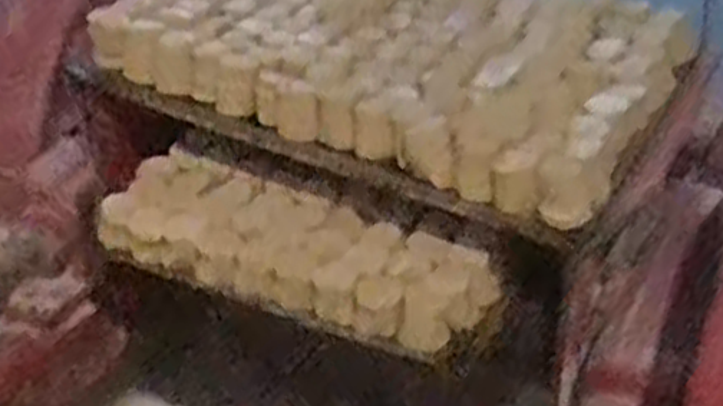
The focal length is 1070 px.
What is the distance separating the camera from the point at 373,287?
768 mm

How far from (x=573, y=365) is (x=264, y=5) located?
1.400 ft

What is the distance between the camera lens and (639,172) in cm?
82.4

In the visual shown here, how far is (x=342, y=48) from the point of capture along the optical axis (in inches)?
35.88

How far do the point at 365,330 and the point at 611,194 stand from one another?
0.677 ft

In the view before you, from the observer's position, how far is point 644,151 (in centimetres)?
83.8

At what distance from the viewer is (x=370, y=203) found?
82.6 centimetres

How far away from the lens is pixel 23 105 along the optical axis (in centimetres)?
108.2

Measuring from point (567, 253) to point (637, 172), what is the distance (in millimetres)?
109

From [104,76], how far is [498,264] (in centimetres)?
37.4

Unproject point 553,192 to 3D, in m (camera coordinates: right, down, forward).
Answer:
(0.135, -0.007, 0.750)

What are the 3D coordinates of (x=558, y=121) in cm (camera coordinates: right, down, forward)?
(14.9, -6.2, 80.3)

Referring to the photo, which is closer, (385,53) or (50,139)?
(385,53)

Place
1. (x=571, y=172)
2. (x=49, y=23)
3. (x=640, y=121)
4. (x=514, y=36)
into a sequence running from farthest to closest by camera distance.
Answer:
(x=49, y=23) > (x=514, y=36) > (x=640, y=121) > (x=571, y=172)

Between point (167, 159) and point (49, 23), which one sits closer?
point (167, 159)

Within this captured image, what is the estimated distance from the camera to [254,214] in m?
0.848

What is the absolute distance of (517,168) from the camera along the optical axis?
761 mm

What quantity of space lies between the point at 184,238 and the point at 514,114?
270mm

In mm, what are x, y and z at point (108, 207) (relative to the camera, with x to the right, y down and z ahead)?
(-199, 3, 840)

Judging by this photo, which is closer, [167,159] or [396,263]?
[396,263]

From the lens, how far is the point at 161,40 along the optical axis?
879 mm

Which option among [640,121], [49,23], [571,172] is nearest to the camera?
[571,172]

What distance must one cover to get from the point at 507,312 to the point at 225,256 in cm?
21.9
